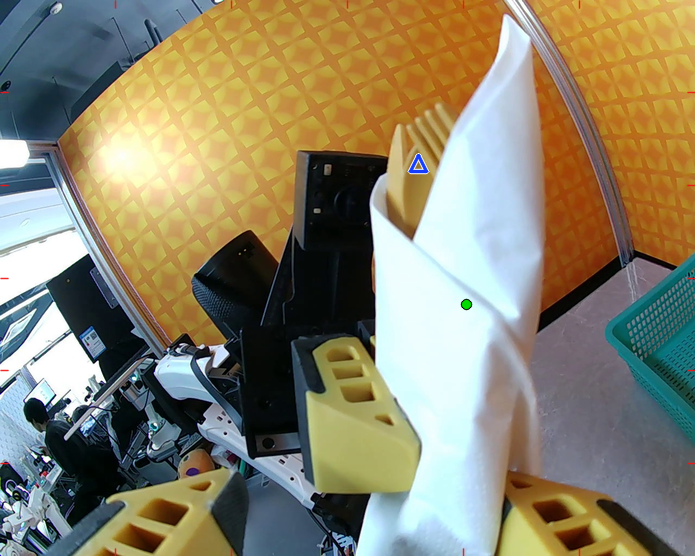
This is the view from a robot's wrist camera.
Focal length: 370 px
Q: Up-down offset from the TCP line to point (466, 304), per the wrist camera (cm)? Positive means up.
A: 5
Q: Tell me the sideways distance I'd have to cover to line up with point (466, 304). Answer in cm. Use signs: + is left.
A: -2
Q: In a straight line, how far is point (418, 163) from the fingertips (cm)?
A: 8
